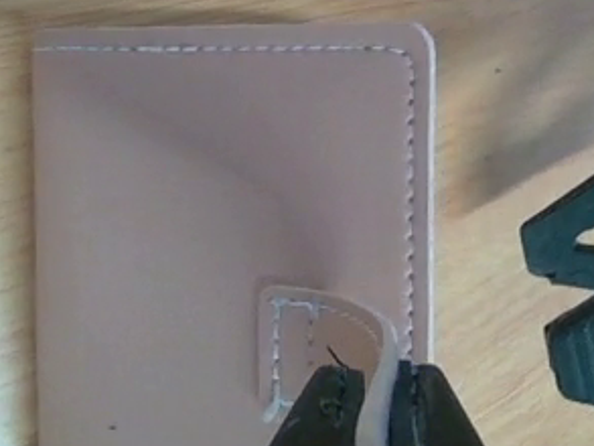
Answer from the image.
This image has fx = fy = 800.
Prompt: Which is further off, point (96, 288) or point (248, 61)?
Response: Point (96, 288), by depth.

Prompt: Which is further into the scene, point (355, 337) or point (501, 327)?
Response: Point (501, 327) is further away.

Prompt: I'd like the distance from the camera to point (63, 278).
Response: Close to 6.0in.

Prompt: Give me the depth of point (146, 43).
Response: Maybe 5.3in.

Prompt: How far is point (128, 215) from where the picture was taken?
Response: 5.6in, roughly.

